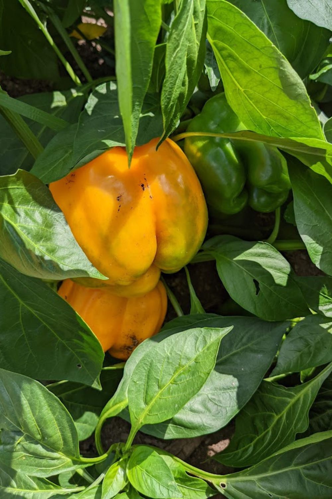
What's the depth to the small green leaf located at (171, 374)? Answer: The camera is separated from the small green leaf located at (171, 374) by 0.400 meters.
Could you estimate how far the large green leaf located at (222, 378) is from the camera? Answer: The large green leaf located at (222, 378) has a depth from the camera of 0.442 meters.
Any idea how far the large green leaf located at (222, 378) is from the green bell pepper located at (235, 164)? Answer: The large green leaf located at (222, 378) and the green bell pepper located at (235, 164) are 0.124 meters apart.
